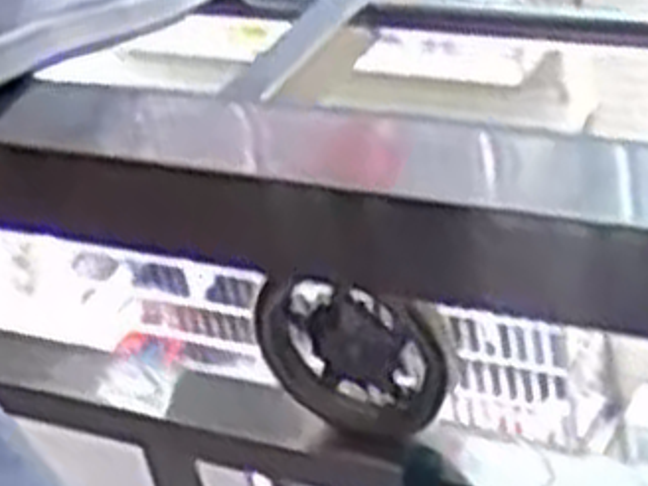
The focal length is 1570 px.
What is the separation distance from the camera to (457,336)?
62.8cm

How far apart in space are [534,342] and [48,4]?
272 millimetres

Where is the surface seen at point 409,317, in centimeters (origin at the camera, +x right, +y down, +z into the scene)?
(3.5, 3.0, 63.9)

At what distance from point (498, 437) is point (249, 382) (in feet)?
0.385

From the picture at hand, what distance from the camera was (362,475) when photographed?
680mm

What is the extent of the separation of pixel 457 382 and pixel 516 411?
29mm

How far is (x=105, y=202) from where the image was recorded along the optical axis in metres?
0.656

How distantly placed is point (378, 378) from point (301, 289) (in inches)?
2.03

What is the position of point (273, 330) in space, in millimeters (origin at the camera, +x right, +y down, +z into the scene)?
(-22, 38, 684)

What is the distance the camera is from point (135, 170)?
0.640m

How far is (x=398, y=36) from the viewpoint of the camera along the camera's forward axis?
75.7 centimetres

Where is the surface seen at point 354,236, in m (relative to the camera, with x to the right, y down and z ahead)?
(0.012, -0.003, 0.606)

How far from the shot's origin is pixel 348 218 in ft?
1.957

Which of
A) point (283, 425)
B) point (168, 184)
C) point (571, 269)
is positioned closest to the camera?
point (571, 269)

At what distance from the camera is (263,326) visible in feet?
2.253

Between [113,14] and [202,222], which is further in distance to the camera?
[113,14]

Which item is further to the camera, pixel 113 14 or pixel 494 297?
pixel 113 14

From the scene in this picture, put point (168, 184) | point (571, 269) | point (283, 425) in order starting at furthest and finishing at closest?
point (283, 425) → point (168, 184) → point (571, 269)

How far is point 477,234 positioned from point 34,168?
20.3 cm

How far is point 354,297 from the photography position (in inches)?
25.40

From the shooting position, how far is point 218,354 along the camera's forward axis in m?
0.704

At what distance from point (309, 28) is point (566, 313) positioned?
25.0 centimetres
